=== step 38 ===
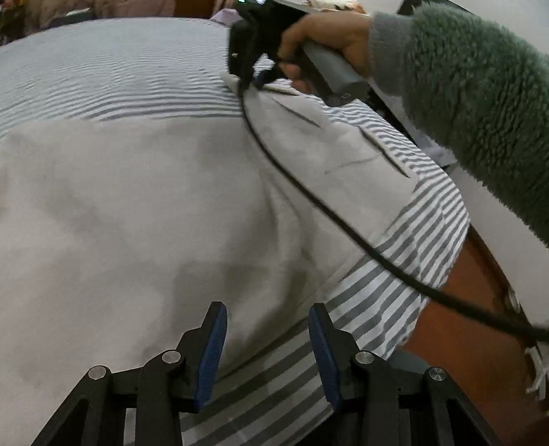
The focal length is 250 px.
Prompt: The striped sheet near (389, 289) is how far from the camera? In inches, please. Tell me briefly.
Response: Its depth is about 9.1 in.

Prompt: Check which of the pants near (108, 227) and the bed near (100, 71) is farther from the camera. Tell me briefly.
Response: The bed sits farther back.

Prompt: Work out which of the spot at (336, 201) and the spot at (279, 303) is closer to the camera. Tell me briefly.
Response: The nearer one is the spot at (279, 303).

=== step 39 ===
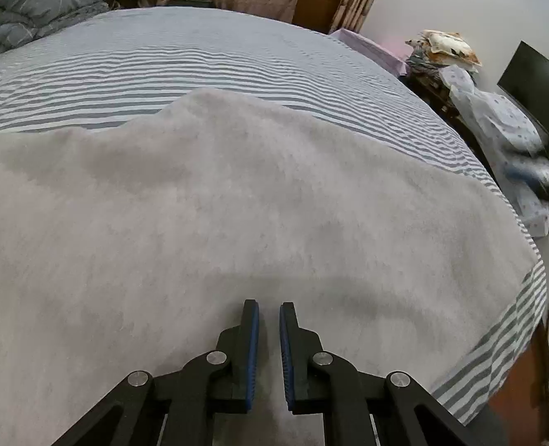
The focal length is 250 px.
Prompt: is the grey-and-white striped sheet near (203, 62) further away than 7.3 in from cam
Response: yes

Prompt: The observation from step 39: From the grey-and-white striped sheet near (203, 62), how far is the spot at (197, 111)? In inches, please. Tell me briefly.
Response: Approximately 7.3 in.

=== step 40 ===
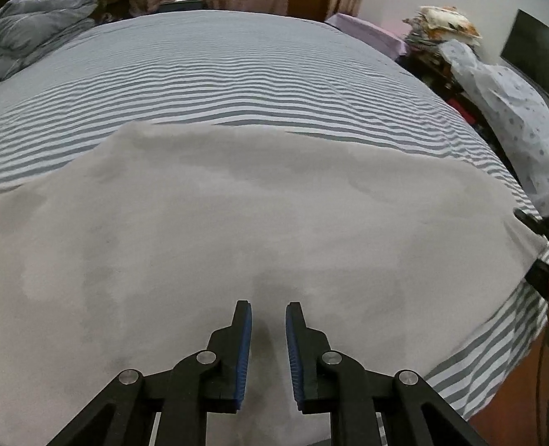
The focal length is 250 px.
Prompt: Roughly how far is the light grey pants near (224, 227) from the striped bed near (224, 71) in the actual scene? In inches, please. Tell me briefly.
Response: Somewhere around 11.4 in.

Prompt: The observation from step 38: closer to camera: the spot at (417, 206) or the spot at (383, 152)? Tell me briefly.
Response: It's the spot at (417, 206).

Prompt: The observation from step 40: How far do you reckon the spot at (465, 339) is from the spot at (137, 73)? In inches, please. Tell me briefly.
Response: ~20.4 in

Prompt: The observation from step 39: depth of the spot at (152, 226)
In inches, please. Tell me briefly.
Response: Roughly 4.6 in.

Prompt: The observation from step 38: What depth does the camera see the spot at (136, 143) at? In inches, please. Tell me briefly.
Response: 7.9 in from the camera.

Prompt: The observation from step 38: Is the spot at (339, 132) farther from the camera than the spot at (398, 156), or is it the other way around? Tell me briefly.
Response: It would be the spot at (398, 156).

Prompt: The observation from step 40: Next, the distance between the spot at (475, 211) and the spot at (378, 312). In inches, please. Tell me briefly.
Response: Roughly 8.9 in.

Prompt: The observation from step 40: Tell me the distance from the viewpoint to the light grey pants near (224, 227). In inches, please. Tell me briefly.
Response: Its depth is about 6.3 in.

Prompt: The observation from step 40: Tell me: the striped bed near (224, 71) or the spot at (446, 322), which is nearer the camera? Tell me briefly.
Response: The spot at (446, 322) is closest.

